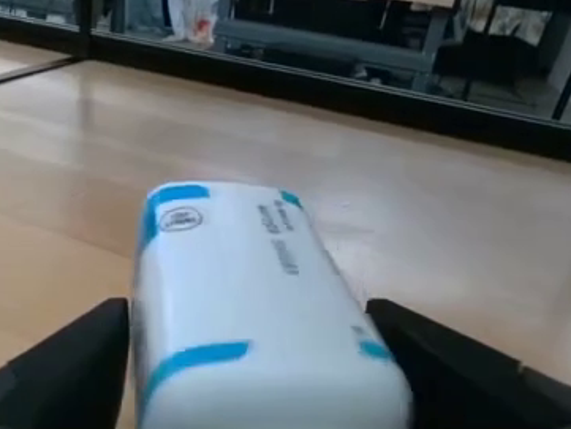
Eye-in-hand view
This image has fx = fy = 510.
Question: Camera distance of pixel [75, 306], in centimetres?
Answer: 14.0 centimetres

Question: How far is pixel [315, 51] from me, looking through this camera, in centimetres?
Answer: 273.3 centimetres

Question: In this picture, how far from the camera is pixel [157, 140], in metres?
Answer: 0.266 metres

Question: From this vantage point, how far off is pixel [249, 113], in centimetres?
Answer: 33.6 centimetres

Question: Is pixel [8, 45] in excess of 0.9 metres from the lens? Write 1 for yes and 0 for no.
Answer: 0

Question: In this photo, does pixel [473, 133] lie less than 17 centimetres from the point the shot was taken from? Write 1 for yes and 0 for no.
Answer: 0

